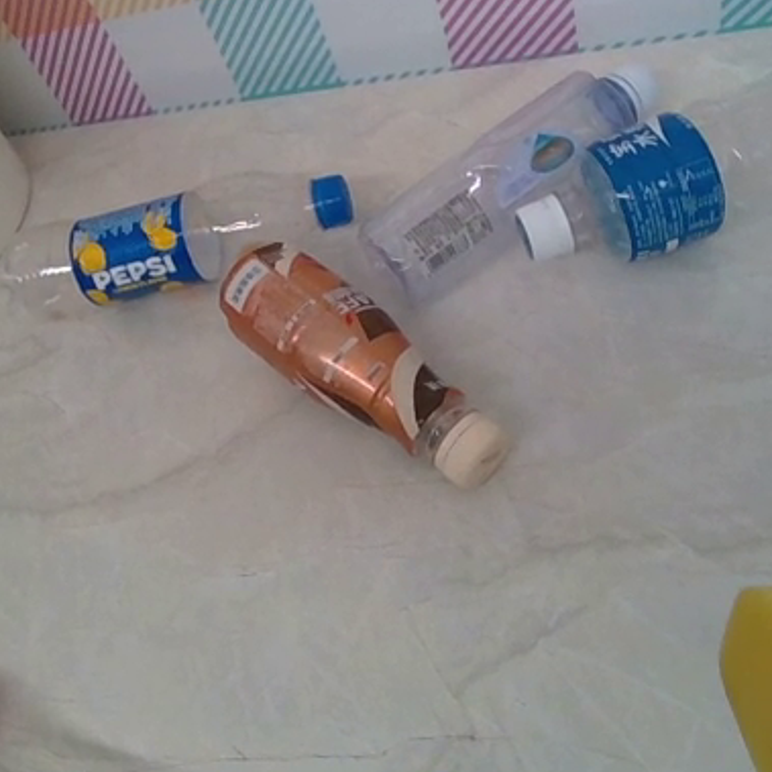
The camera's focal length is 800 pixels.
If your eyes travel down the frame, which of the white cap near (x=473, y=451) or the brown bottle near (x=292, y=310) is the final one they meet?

the white cap

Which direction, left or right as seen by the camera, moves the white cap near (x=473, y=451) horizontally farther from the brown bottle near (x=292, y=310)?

right

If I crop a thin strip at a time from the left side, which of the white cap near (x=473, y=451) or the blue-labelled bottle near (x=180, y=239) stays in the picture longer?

the white cap

